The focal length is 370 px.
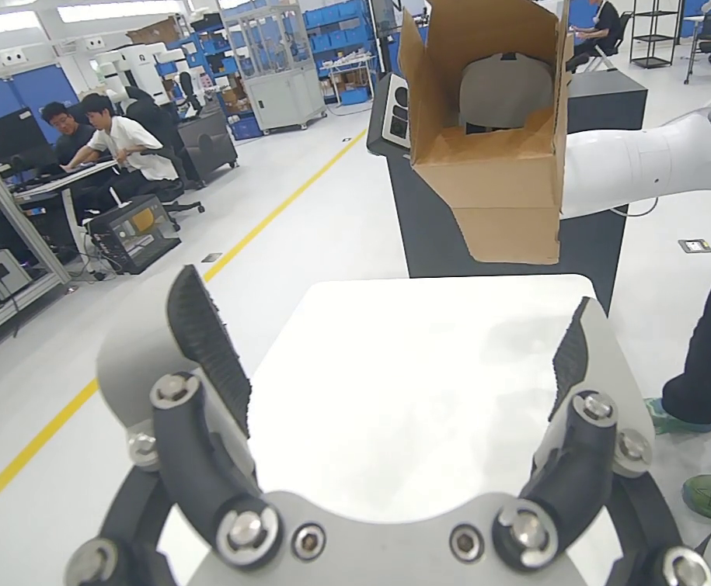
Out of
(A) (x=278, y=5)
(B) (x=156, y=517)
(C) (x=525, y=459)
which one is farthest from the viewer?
(A) (x=278, y=5)

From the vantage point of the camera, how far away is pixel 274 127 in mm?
5479

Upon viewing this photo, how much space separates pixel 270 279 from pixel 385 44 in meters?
5.315

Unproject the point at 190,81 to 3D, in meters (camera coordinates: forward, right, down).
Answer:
(4.249, -1.885, -2.416)

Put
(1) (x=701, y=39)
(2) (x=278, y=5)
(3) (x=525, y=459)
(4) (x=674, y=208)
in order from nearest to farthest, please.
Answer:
(3) (x=525, y=459)
(4) (x=674, y=208)
(1) (x=701, y=39)
(2) (x=278, y=5)

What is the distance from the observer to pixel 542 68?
0.203 metres

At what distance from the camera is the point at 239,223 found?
3104 millimetres

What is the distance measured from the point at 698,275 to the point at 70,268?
391.2 cm

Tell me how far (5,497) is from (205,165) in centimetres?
346.9

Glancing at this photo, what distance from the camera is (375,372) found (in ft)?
2.016

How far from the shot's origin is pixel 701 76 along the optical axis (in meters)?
3.571

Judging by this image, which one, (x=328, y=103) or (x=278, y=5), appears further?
(x=328, y=103)

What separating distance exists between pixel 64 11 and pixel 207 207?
471.1cm

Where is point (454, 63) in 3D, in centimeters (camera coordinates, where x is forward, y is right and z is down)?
(21.4, 5.9, -14.0)

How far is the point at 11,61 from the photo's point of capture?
4.626 meters

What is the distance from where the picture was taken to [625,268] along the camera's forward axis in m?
1.595

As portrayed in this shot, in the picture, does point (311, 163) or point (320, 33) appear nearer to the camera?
point (311, 163)

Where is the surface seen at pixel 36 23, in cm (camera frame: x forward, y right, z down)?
(517.1, -461.0, -385.1)

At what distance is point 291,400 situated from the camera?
2.019 feet

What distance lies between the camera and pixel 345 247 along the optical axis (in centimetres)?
235.3

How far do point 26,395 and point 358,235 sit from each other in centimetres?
195.5

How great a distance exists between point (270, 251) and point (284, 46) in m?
4.097

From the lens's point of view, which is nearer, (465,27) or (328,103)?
(465,27)
